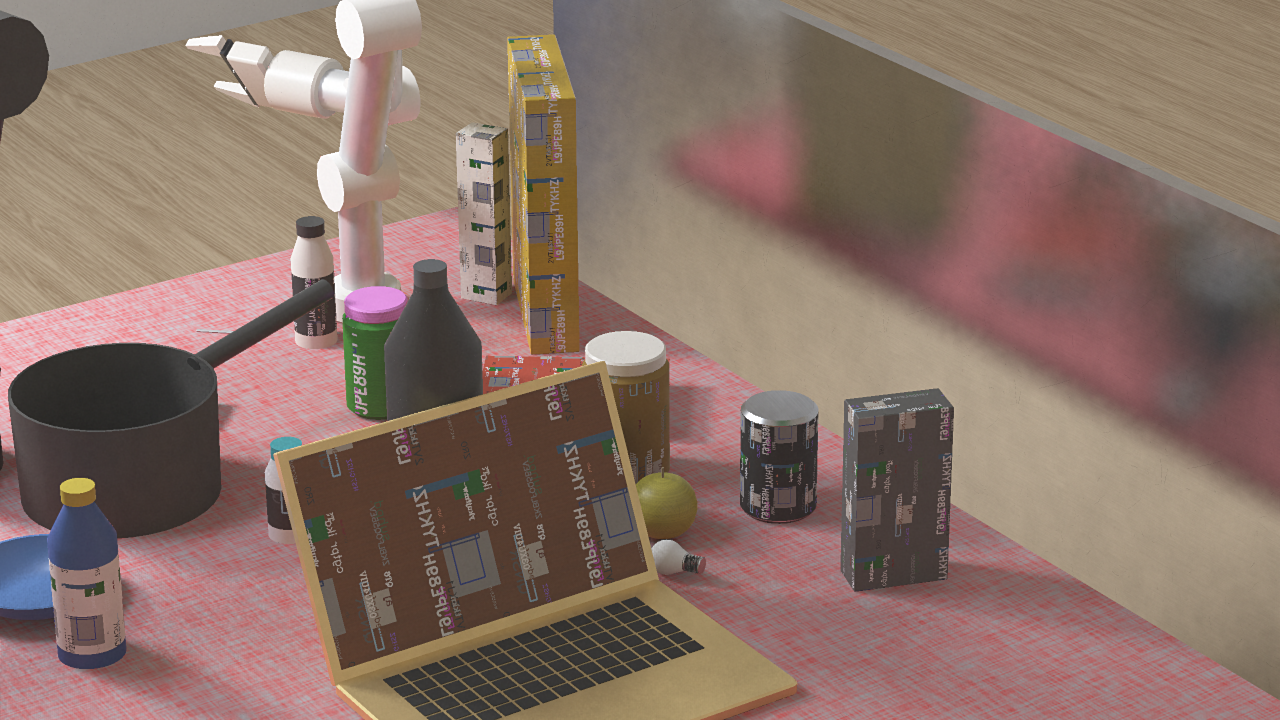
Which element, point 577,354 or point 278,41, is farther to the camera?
point 278,41

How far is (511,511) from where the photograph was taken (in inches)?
114.87

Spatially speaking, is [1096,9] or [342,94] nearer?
[342,94]

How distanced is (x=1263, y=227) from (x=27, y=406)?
119.7 centimetres

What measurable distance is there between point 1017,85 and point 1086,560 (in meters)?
3.355

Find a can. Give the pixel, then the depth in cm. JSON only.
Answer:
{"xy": [778, 456], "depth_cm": 307.5}

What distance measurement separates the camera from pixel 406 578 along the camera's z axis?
286.2cm

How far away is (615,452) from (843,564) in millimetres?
238

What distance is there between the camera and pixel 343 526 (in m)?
2.835

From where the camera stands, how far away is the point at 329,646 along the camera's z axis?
9.257ft

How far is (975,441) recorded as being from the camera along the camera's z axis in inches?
131.49

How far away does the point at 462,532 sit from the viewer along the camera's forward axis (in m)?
2.892

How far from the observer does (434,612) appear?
9.426ft

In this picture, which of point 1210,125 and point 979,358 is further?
point 1210,125

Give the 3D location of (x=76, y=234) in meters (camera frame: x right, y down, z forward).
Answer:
(-1.009, -0.225, 5.822)

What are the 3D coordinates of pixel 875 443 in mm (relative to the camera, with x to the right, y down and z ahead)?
(212, 75, 2928)

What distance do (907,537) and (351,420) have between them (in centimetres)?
64.7

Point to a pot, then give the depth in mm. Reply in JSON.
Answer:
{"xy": [129, 394], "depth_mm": 3239}

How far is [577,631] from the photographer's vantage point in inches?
114.15
